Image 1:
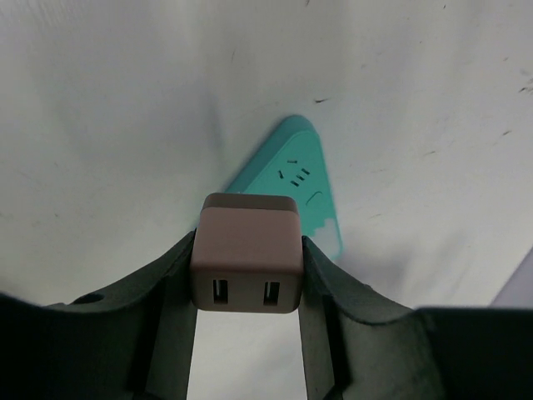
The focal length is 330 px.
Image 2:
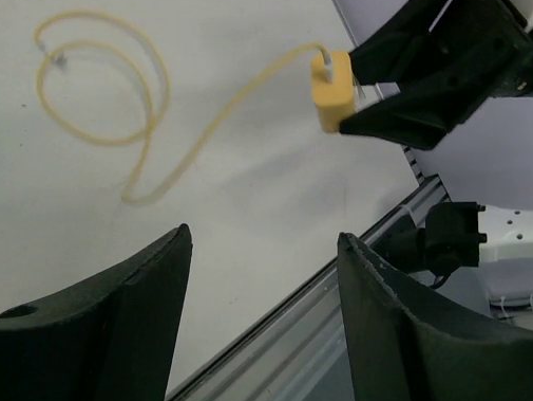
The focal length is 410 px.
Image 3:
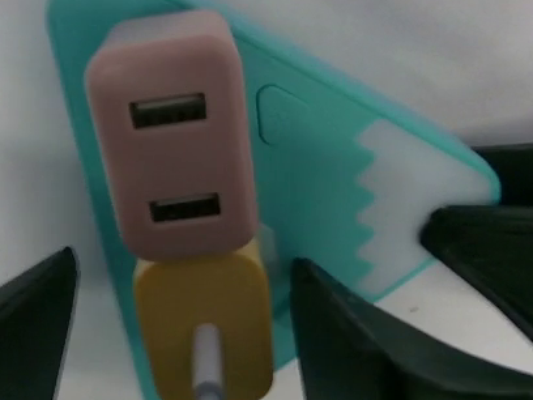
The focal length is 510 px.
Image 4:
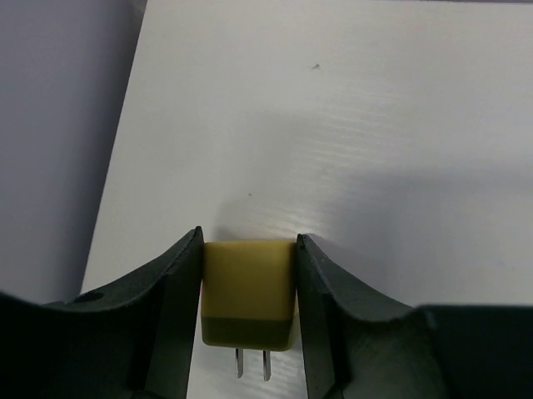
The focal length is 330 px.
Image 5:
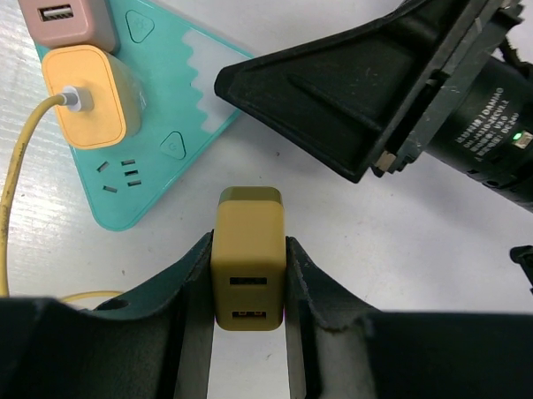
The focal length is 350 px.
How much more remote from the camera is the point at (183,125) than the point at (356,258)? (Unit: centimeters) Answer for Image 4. Something like 3.0 centimetres.
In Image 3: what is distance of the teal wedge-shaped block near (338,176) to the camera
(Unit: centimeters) That's 14.3 centimetres.
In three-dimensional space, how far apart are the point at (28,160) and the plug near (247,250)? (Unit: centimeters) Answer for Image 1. Approximately 19.5 centimetres.
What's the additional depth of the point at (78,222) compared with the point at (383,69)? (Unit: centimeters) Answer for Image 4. That's about 3.5 centimetres.
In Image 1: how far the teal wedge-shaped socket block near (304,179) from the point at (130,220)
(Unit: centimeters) I get 15.1 centimetres.
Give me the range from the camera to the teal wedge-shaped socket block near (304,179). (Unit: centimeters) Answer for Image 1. Roughly 25.5 centimetres from the viewpoint.
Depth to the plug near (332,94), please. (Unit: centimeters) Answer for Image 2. About 27.0 centimetres from the camera.
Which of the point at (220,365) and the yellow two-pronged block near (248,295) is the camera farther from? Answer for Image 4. That's the point at (220,365).
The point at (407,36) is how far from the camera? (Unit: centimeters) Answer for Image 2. About 29.4 centimetres.
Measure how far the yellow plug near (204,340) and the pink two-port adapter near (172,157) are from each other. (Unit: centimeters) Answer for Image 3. It comes to 4.3 centimetres.
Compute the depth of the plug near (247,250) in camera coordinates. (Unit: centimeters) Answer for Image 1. Estimated at 11.5 centimetres.
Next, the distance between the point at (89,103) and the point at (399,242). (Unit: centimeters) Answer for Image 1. 36.9 centimetres or so.
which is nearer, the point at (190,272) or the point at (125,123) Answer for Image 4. The point at (190,272) is closest.
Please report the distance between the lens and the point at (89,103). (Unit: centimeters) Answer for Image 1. I'd say 21.0 centimetres.
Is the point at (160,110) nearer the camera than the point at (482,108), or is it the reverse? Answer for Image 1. The closer one is the point at (160,110).
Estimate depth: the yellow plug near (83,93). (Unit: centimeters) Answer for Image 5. Roughly 14.7 centimetres.
